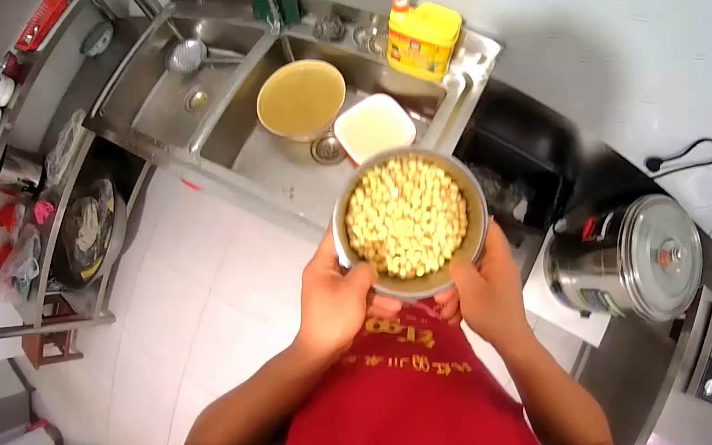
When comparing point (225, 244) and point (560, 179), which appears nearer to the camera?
point (560, 179)

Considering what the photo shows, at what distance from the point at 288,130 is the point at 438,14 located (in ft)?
1.690

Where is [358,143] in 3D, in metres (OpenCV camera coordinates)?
(0.002, -0.214, 0.889)

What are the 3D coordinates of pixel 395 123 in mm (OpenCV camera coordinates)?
(99, -271, 888)

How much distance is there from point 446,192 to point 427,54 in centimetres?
44.8

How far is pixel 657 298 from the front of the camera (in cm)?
61.5

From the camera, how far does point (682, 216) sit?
2.125 ft

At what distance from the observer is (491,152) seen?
118.0 cm

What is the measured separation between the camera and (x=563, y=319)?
1092 millimetres

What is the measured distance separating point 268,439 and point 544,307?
3.979 ft

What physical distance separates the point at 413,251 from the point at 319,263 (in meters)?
0.110

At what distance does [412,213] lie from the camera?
1.222ft

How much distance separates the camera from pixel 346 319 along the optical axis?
306mm

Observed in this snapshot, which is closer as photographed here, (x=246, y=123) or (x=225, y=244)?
(x=246, y=123)

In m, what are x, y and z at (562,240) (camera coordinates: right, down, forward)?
(0.789, 0.050, 1.117)

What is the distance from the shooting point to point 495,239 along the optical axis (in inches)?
12.57

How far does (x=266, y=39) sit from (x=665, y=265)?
1274mm

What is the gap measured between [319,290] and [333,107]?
0.697 meters

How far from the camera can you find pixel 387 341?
1.246 ft

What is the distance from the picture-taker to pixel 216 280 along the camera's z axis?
1.508 meters
